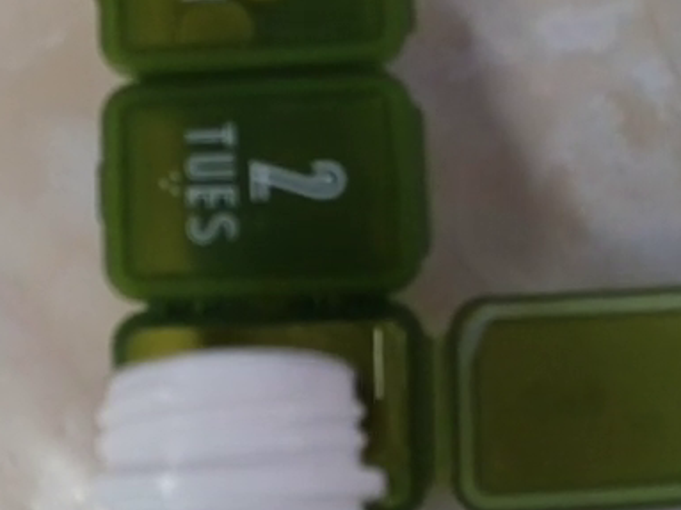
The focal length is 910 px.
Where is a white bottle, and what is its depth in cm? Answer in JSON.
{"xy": [230, 448], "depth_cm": 7.6}
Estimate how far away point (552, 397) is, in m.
0.110
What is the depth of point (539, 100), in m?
0.135
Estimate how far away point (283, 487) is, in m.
0.074
